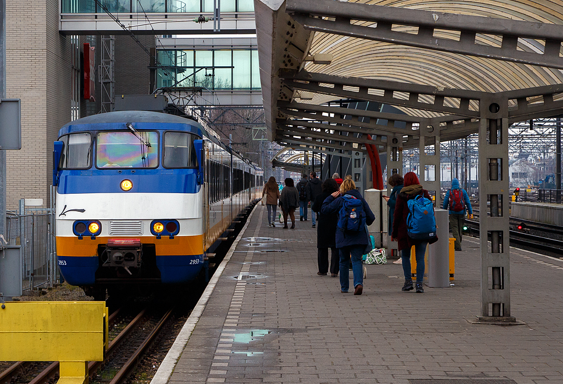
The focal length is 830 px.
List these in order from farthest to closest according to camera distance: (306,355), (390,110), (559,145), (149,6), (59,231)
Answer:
(559,145) → (149,6) → (390,110) → (59,231) → (306,355)

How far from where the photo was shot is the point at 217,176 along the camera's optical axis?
1834 centimetres

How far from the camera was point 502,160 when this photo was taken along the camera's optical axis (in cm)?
982

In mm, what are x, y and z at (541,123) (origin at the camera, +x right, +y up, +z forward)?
(16927, 4472, 54612)

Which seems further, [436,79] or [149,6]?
[149,6]

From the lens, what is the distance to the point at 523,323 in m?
9.76

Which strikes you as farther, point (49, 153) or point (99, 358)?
point (49, 153)

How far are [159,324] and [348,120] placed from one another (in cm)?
550

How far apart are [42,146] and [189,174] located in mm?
13320

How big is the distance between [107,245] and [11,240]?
4418mm

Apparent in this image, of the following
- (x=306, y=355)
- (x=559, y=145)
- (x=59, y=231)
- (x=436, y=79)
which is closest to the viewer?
(x=306, y=355)

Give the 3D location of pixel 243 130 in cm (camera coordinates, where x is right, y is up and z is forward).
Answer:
(-363, 589, 7883)

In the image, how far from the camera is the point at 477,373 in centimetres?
718

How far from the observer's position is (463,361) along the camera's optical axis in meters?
7.67

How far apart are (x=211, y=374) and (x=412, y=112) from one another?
16432mm

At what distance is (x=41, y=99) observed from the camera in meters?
24.1

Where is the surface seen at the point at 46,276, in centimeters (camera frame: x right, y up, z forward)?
(-470, -169, 1638)

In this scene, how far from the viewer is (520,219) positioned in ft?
152

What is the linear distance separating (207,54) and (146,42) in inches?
224

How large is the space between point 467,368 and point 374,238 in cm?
1192

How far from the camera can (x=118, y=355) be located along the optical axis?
9.81 meters

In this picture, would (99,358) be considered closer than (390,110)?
Yes

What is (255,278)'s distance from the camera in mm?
14507
